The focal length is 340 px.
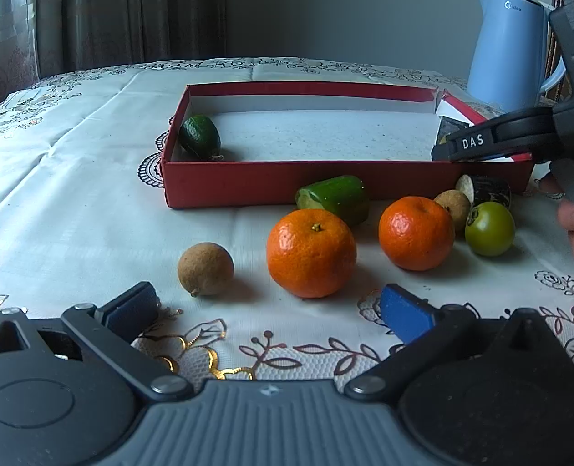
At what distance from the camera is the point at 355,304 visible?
6.17 inches

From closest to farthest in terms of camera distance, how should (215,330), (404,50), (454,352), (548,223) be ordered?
(454,352)
(215,330)
(548,223)
(404,50)

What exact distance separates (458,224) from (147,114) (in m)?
0.333

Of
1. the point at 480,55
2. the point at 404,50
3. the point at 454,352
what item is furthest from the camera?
the point at 404,50

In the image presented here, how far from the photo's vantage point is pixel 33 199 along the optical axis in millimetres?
209

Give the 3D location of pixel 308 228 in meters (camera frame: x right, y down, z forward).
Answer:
(0.010, -0.002, 0.152)

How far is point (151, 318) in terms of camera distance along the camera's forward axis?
0.437ft

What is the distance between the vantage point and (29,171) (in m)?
0.239

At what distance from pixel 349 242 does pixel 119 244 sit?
0.129m

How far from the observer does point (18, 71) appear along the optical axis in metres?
0.536

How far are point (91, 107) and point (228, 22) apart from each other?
1033mm

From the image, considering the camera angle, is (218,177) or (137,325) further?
(218,177)

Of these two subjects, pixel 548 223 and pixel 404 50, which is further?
pixel 404 50

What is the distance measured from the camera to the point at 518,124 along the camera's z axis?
0.554 feet

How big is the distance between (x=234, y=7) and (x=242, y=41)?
0.480 ft

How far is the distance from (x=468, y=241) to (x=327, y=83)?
0.247 m

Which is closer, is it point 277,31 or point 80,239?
point 80,239

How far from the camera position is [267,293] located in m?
0.160

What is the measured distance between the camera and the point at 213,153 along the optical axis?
9.91 inches

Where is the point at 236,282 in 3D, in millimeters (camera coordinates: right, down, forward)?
(-25, 25, 165)

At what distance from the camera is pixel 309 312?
0.151 m

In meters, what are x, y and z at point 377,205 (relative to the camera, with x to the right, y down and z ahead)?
(0.061, -0.018, 0.224)

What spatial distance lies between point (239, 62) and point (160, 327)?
56.2cm
